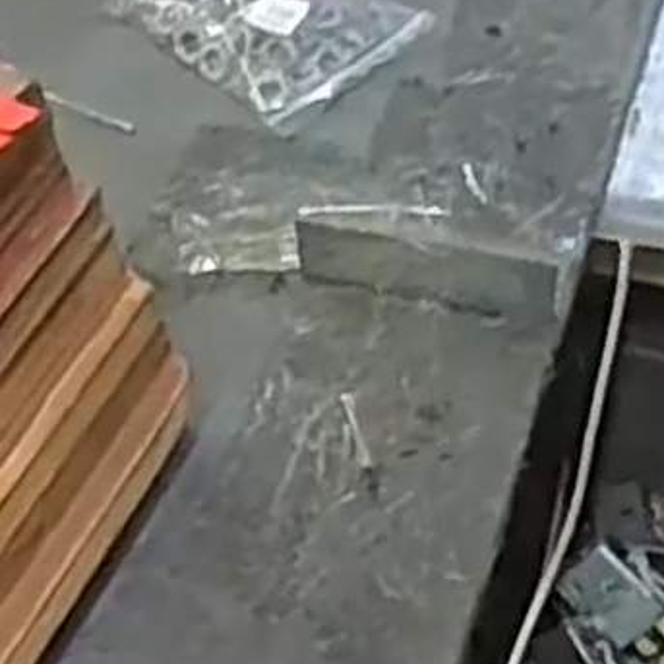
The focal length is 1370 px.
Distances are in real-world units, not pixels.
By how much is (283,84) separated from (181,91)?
40 mm

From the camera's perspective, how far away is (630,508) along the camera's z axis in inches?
31.07

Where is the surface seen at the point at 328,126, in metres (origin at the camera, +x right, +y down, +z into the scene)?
(-0.002, -0.075, 0.512)

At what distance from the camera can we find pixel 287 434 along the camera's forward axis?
42.8 centimetres

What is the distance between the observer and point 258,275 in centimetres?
47.1

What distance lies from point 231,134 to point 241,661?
8.32 inches

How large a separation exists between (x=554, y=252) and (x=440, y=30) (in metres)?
0.128

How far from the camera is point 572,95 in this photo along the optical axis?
513 millimetres

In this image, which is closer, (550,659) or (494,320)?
(494,320)

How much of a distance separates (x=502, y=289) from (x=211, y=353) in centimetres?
9.6

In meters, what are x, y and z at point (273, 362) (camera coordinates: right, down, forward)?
(-0.019, 0.010, 0.445)

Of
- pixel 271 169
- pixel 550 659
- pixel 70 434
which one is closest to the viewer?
pixel 70 434

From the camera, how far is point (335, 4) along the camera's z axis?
1.787 ft

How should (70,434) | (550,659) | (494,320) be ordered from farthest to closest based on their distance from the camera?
(550,659)
(494,320)
(70,434)

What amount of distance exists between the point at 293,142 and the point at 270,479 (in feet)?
0.477

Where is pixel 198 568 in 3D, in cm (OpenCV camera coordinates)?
(-4.0, 7.0, 40.1)

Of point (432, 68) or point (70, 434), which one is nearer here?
point (70, 434)

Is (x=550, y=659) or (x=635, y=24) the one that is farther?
(x=550, y=659)

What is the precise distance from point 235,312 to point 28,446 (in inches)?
4.79

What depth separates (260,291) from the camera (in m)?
0.467

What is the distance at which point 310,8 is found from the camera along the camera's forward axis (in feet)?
1.771

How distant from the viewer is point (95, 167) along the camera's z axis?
0.513m

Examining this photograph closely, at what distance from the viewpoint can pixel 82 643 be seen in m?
0.387
